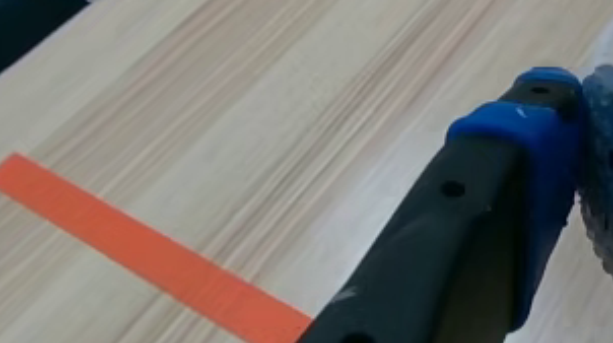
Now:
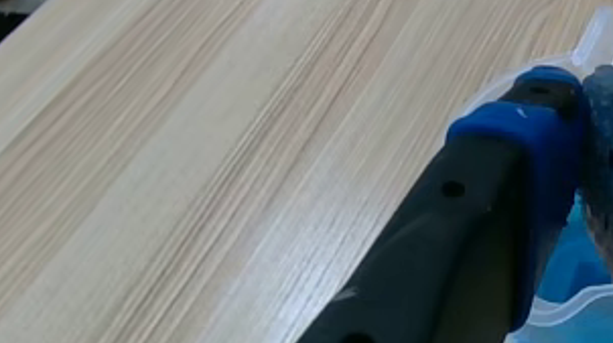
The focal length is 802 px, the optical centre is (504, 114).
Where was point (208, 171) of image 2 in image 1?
[356, 67]
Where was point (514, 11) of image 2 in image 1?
out of view
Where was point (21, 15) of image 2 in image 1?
out of view
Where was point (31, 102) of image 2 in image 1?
out of view
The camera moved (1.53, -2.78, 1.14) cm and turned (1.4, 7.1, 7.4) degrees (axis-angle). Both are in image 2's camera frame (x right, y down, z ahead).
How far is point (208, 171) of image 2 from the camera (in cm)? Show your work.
Same point in image 1: (356, 67)
Lens distortion: small
With the camera's turn undone = (356, 67) rotated by (-1.4, -7.1, -7.4) degrees = (247, 112)
Shift in y = 112 - 171 = -59 px
Pixels from centre = 112 - 114 = -2 px
Depth = (focal length * move down - pixels from centre * move ahead) / shift = (802 * (-2.78) - (-2) * 1.14) / (-59) = (-2229.56 - (-2.28)) / (-59) = -2227.28 / (-59) = 37.8 cm
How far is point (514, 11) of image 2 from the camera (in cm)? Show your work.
Same point in image 1: out of view, so can't triangulate
Depth by eye ~ 42.7 cm
